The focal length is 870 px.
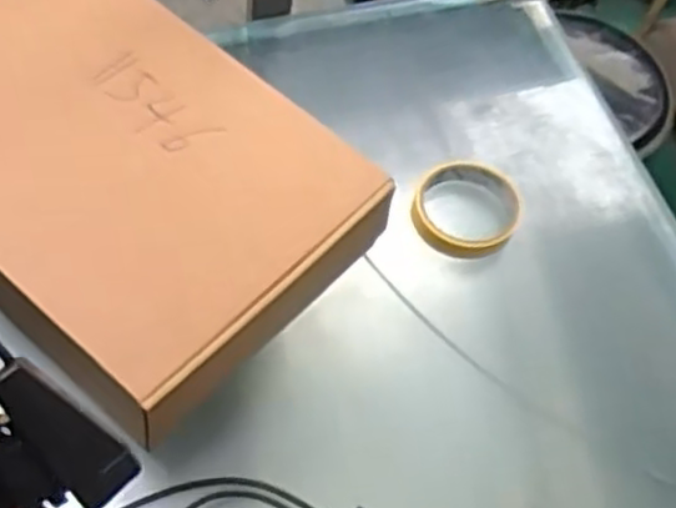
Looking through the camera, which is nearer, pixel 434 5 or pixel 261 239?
pixel 261 239

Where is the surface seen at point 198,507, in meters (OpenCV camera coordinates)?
(-0.095, 0.173, 0.575)

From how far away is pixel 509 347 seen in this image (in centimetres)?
70.4

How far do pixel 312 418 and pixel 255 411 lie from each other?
0.045 metres

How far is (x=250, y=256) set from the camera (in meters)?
0.620

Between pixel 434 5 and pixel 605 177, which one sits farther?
pixel 434 5

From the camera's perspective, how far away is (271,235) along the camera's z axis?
628 mm

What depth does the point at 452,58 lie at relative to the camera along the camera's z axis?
0.852 metres

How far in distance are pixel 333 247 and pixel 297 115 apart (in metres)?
0.104

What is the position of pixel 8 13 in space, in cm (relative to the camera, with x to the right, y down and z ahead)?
(-26.0, -18.9, 68.0)

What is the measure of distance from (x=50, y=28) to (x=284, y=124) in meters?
0.203

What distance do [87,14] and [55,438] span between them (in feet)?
1.471

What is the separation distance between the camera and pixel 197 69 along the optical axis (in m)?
0.667

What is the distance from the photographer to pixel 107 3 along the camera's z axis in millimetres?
698

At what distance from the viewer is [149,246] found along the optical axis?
0.611 meters

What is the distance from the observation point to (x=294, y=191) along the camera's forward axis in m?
0.640

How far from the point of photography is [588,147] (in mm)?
811

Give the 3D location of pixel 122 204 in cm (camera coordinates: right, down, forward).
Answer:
(-15.6, -3.6, 62.2)

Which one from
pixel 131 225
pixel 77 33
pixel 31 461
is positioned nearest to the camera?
pixel 31 461

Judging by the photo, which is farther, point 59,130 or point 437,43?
point 437,43

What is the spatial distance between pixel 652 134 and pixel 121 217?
0.946 metres

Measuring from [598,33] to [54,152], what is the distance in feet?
3.309

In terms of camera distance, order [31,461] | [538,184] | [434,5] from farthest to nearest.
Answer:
[434,5]
[538,184]
[31,461]
